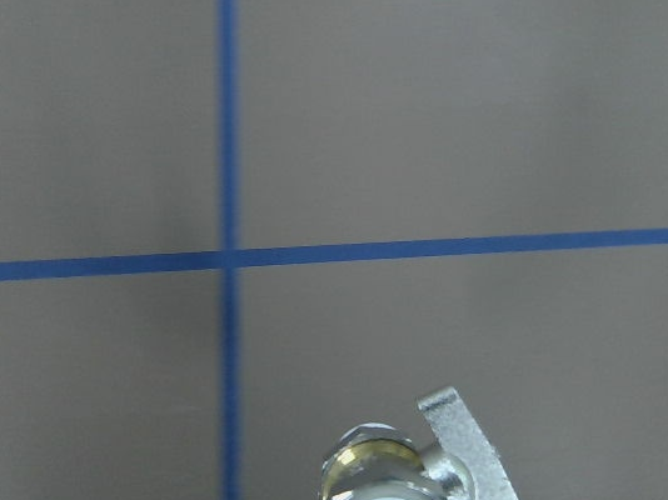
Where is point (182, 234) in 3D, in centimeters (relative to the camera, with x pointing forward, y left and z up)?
(33.1, 8.6, 0.9)

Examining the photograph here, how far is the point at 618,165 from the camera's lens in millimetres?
371

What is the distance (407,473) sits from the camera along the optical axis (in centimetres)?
18.2

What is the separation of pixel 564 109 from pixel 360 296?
0.179m

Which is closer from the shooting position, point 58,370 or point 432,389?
point 58,370

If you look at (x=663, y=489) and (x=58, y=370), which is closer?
(x=58, y=370)

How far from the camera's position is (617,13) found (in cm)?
37.8

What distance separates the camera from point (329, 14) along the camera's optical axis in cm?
35.1

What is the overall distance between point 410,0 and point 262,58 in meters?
0.101

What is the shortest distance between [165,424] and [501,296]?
0.209 meters

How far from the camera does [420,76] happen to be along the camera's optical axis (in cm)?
35.7

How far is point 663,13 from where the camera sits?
38.3cm

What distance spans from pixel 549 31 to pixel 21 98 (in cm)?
32.0

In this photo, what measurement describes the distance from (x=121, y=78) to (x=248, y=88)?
7.1cm

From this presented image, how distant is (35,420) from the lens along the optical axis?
31.5 centimetres

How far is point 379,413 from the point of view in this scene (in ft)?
1.116

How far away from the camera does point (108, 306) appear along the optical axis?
32.4 cm

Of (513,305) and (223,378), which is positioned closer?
(223,378)

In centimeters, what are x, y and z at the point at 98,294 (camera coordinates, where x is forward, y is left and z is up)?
(32.4, 13.0, -2.4)

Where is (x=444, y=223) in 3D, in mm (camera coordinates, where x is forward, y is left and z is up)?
(353, -68, 16)

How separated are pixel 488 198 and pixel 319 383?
0.152m
